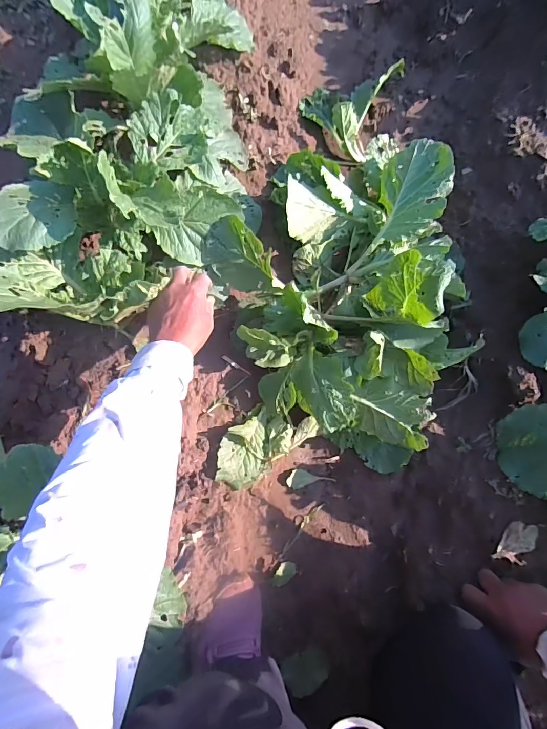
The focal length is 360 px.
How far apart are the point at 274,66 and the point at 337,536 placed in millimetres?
769

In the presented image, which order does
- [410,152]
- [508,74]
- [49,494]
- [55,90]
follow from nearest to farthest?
1. [49,494]
2. [55,90]
3. [410,152]
4. [508,74]

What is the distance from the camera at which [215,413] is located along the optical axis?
0.538m

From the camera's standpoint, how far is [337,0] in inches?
27.00

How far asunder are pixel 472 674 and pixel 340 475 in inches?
10.61

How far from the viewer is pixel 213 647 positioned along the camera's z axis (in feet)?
1.575

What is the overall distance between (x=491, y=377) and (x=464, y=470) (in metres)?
0.139

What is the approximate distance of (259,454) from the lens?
541 mm

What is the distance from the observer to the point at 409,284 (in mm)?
440

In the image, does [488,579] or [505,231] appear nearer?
[488,579]

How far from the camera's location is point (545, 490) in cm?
46.1

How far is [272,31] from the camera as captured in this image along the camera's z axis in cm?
62.0

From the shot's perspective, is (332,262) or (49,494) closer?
(49,494)

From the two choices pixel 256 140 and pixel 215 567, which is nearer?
pixel 215 567

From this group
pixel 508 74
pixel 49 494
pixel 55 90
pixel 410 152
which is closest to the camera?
pixel 49 494

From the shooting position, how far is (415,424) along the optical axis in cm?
50.7

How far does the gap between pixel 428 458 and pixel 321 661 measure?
12.81 inches

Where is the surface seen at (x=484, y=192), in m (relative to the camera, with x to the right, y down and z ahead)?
(0.343, -0.280, 0.591)

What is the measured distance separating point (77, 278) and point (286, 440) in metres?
0.362

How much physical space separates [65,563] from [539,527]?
0.549m

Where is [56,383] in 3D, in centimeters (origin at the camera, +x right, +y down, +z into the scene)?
(-29.0, 2.6, 48.7)

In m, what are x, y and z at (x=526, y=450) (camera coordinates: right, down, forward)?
(0.335, 0.114, 0.482)

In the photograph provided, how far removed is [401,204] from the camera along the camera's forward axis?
0.523 m
